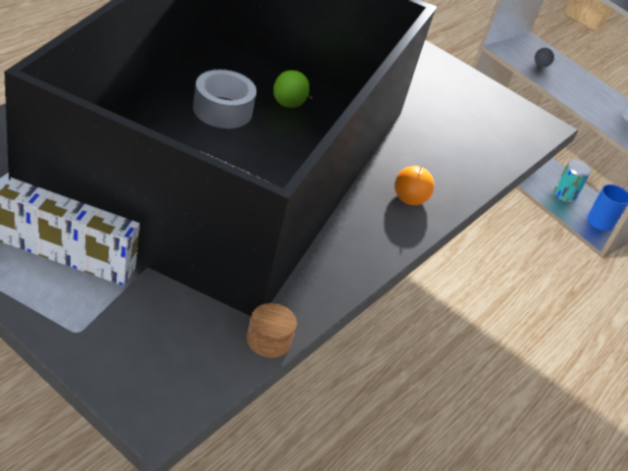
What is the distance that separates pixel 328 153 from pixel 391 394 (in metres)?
0.988

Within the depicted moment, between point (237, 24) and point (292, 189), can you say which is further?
point (237, 24)

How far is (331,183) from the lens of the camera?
125.2 centimetres

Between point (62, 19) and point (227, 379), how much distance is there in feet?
6.813

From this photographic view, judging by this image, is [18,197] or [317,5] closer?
[18,197]

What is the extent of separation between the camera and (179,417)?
3.427 ft

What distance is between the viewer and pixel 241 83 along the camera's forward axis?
1502mm

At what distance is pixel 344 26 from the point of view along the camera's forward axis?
1.543 m

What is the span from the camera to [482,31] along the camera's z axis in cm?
336.8

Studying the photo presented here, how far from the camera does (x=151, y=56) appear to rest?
4.758 feet

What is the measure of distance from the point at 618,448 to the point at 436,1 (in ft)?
6.717

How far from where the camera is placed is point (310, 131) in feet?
4.958

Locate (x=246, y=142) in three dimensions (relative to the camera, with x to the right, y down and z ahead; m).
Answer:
(-0.111, -0.154, 1.453)

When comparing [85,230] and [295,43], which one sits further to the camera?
[295,43]

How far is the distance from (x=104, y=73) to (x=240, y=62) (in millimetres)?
362

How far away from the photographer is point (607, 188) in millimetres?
2581

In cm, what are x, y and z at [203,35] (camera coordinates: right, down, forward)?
(-20.4, -36.9, 162.0)
